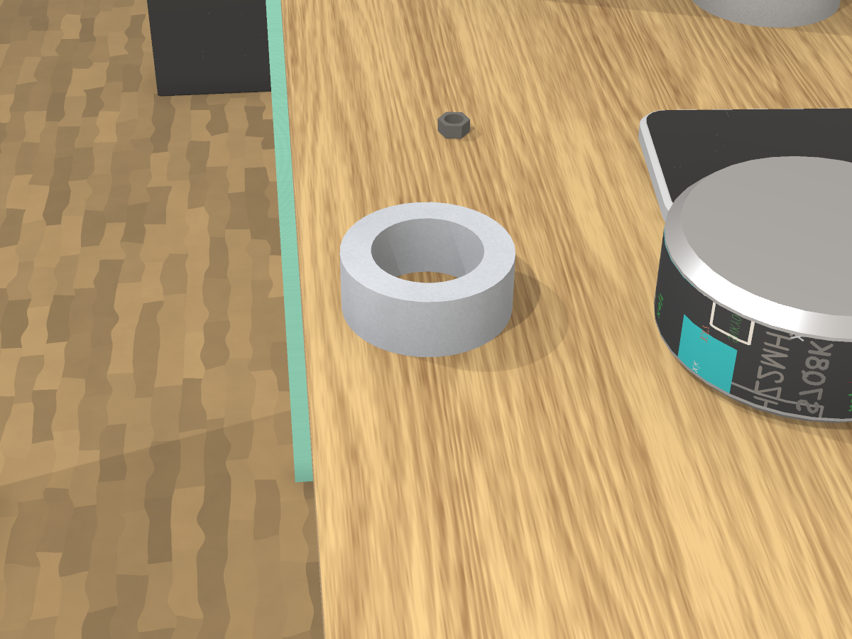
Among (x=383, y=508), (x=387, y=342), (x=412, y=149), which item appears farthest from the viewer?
(x=412, y=149)

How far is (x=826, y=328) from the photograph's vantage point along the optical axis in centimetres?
35.8

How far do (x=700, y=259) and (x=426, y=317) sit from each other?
7.4 centimetres

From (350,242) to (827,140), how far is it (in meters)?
0.174

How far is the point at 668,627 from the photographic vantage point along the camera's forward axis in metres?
0.324

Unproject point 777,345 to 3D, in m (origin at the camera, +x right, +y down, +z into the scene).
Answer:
(0.089, 0.007, 0.364)

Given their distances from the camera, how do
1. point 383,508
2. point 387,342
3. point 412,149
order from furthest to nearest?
1. point 412,149
2. point 387,342
3. point 383,508

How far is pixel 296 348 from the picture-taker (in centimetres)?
158.4

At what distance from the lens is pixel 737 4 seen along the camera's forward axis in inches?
22.20

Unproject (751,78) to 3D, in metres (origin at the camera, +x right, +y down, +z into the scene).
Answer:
(0.120, -0.089, 0.531)

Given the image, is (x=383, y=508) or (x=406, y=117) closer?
(x=383, y=508)

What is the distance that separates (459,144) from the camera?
49.1 centimetres

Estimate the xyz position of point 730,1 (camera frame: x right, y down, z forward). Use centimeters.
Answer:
(11.9, -12.4, 56.5)

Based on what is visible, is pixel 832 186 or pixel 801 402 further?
pixel 832 186

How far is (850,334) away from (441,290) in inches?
4.22

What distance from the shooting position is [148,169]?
2.260m

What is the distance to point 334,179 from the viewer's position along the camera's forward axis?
472 millimetres

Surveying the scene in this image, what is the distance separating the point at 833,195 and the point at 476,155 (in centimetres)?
12.9

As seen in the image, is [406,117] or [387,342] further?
[406,117]

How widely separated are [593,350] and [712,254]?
45mm

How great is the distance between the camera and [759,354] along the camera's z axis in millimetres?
368

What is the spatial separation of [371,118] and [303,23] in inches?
3.13

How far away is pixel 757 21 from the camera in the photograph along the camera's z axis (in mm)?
565
